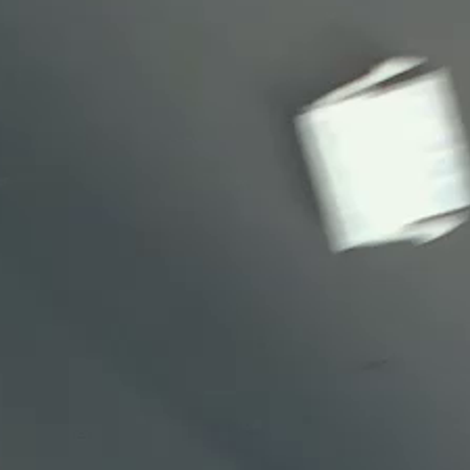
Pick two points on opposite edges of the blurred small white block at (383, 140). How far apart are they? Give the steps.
Actual size ≈ 3.0 cm
Opposite edges: (365, 77), (413, 241)
Apparent size = √((413 − 365)² + (241 − 77)²) = 171 px
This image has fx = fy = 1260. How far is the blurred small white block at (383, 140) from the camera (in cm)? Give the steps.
Distance from the camera = focal length × actual size ÷ apparent size = 1260 × 3.0 ÷ 171 = 22.1 cm
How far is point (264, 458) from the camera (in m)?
0.245
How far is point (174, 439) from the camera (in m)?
0.244
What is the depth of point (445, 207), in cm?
22.6
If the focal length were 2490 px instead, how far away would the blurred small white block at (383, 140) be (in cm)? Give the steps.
Distance from the camera = focal length × actual size ÷ apparent size = 2490 × 3.0 ÷ 171 = 43.7 cm
